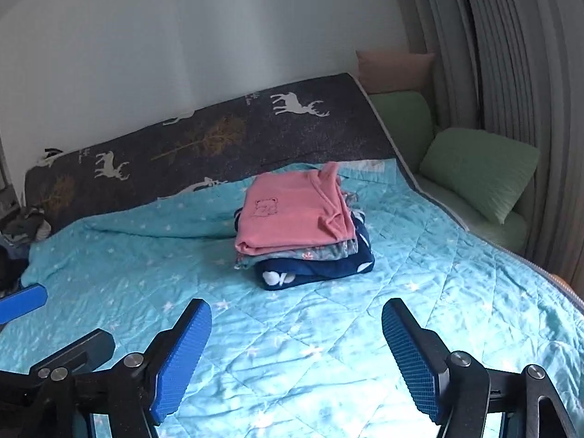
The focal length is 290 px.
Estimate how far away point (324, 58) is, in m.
1.294
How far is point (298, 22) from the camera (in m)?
1.215
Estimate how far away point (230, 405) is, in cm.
27.1
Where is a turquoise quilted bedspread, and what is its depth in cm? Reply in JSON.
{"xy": [296, 406], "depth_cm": 26.4}
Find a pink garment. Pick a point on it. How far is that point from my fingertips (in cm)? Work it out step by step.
Where the fingertips would meet: pixel (299, 305), depth ≈ 12.9 cm
Pink garment: pixel (291, 210), depth ≈ 46.8 cm
Forward = object depth - fingertip depth = 46.8 - 12.9 = 33.9 cm
Right of the fingertips ≈ -1.1 cm
Down from the fingertips ≈ -6.4 cm
Total distance = sqrt(forward^2 + right^2 + down^2) = sqrt(33.9^2 + (-1.1)^2 + (-6.4)^2) = 34.5 cm
